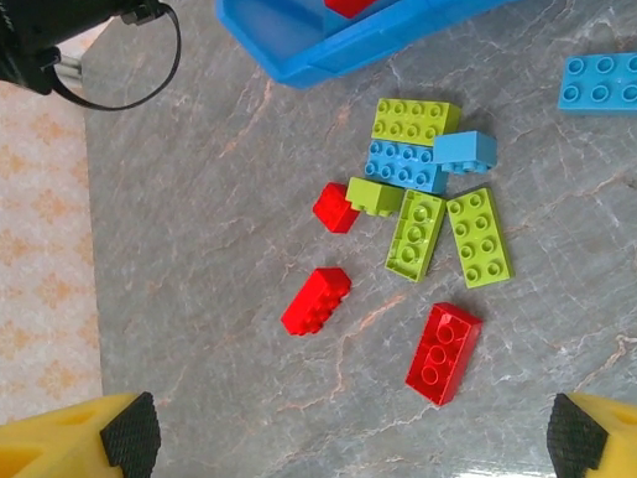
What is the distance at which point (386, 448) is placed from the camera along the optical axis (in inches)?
15.14

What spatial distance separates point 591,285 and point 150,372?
0.555 m

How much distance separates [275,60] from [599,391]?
1.090 ft

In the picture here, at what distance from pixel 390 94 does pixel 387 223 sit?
0.106m

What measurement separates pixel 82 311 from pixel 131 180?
279 millimetres

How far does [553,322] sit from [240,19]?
314mm

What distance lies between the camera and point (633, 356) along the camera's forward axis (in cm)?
26.5

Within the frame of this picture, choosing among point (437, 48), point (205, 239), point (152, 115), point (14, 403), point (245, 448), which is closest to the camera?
point (437, 48)

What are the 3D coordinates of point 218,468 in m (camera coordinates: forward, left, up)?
(0.543, 0.110, -0.254)

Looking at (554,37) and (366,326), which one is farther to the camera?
(366,326)

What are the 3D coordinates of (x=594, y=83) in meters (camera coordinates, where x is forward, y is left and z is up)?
(0.266, -0.159, 0.090)

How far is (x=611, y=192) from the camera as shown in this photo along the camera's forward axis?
0.275 metres

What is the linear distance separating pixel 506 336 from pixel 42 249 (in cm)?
76.8

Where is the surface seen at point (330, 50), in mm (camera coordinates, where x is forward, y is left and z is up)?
(364, -10, 143)

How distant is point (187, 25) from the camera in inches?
24.19

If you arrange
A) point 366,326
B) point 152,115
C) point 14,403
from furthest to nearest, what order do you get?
point 14,403, point 152,115, point 366,326

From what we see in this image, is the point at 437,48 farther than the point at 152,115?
No

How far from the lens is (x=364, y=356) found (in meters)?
0.403

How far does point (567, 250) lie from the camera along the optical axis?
0.293 metres

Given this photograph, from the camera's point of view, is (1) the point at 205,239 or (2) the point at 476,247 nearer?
(2) the point at 476,247

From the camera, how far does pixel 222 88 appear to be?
0.558m

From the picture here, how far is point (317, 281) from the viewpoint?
400 millimetres

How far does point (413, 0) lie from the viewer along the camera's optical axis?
0.995 ft
